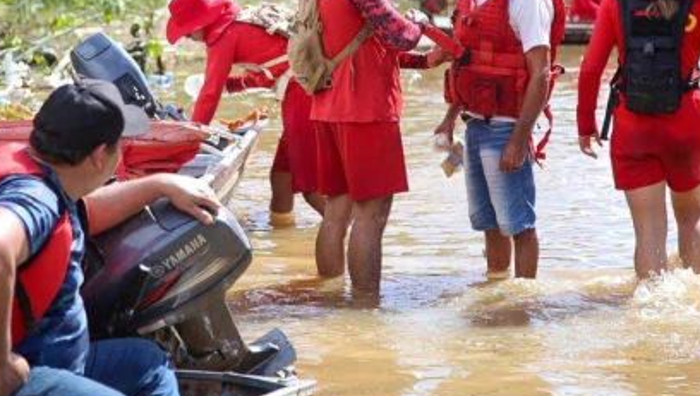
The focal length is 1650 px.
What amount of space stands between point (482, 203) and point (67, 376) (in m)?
3.84

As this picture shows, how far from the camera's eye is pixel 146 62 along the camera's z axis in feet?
53.4

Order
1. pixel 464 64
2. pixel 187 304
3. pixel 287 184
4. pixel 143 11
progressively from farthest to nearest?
pixel 143 11, pixel 287 184, pixel 464 64, pixel 187 304

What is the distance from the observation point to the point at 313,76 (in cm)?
744

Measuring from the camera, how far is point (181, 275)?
493 centimetres

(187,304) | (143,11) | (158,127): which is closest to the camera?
(187,304)

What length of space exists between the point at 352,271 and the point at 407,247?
1.48 meters

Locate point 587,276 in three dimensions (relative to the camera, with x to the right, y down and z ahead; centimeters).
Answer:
(121, 40, 843)

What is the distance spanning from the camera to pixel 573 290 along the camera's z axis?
26.3ft

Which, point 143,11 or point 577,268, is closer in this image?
point 577,268

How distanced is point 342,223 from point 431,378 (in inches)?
63.6

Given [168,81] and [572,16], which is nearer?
[168,81]

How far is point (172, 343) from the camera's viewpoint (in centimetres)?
526

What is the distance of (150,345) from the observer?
15.5ft

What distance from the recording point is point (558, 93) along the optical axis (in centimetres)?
1616

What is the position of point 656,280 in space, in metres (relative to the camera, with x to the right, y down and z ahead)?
(1.38, 0.37, 7.46)

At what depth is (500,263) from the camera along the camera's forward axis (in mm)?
8209

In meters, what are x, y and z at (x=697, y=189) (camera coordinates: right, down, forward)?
(1.53, -0.04, 7.30)

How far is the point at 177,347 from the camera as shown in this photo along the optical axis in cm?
526

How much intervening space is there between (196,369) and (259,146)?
24.5 feet

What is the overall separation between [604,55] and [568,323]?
120 centimetres

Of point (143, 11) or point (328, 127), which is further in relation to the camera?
point (143, 11)

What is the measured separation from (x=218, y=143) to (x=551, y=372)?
8.71ft
